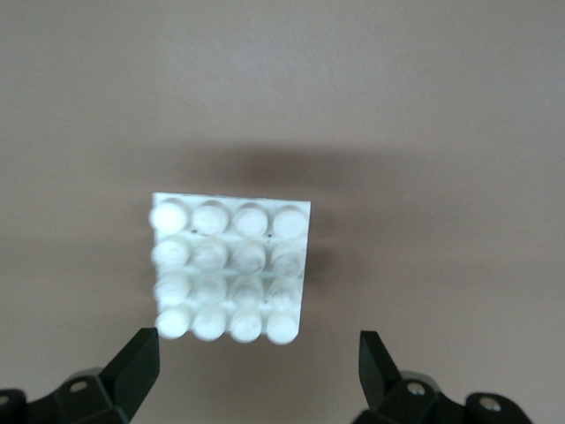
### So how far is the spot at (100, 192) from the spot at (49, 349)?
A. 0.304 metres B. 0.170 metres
B

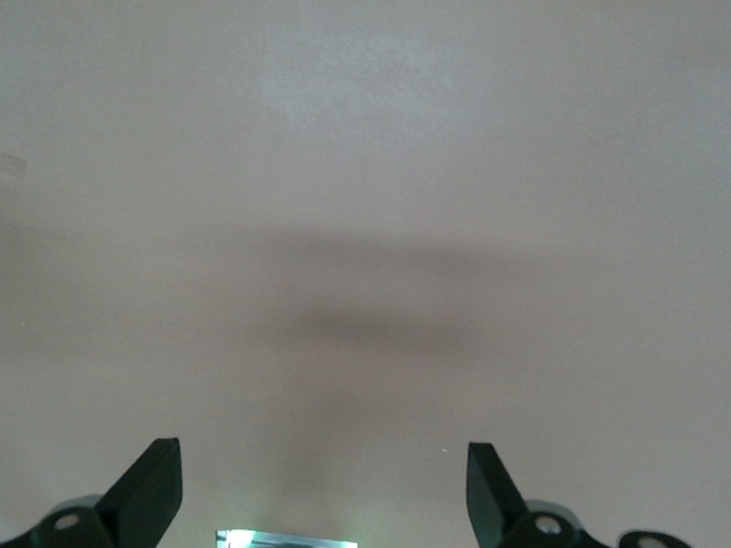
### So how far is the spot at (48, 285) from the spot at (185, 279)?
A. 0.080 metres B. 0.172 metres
B

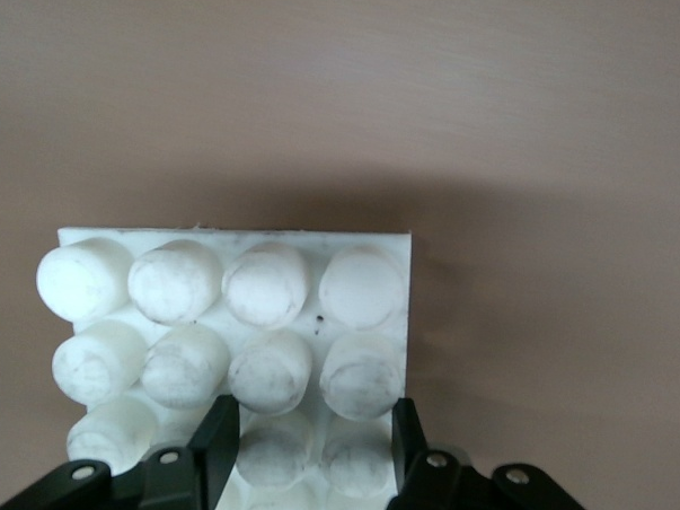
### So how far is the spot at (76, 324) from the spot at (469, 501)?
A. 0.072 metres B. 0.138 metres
B

